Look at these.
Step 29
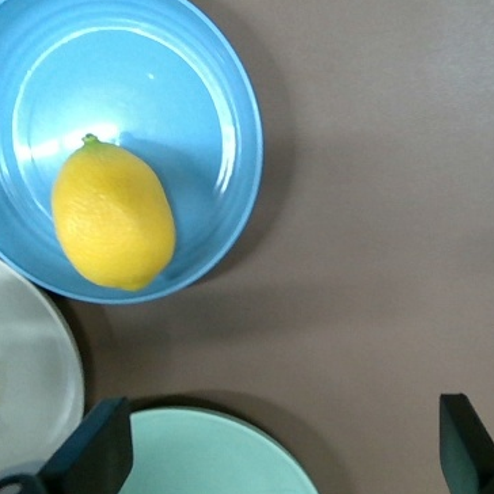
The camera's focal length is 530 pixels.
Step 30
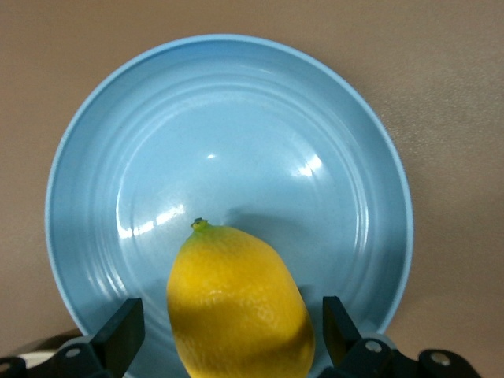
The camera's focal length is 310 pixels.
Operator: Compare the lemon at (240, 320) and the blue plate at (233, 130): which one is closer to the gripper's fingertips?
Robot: lemon
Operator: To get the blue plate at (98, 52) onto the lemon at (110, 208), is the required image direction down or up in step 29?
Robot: down
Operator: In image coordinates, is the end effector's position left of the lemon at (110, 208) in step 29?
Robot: No
